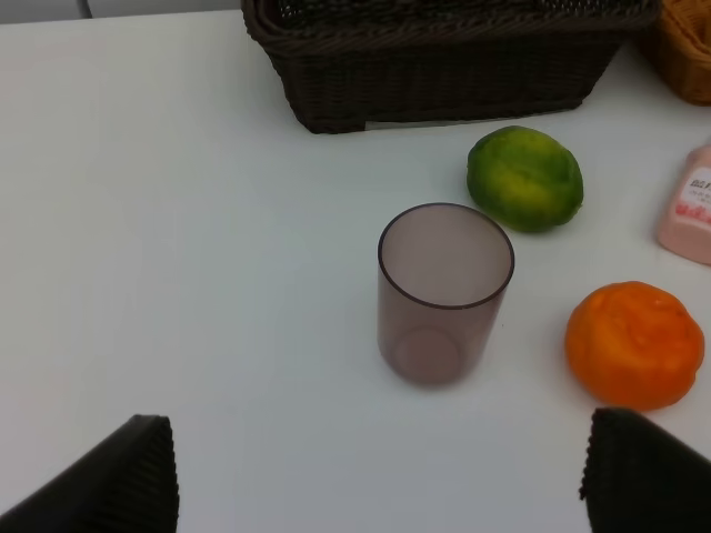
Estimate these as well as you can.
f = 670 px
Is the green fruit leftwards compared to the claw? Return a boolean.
False

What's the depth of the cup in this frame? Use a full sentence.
The range from the camera to the cup is 36.2 centimeters.

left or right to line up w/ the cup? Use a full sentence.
The cup lies to the gripper's right.

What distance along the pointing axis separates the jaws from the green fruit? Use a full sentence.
The gripper's remaining advance to be level with the green fruit is 31.8 centimeters.

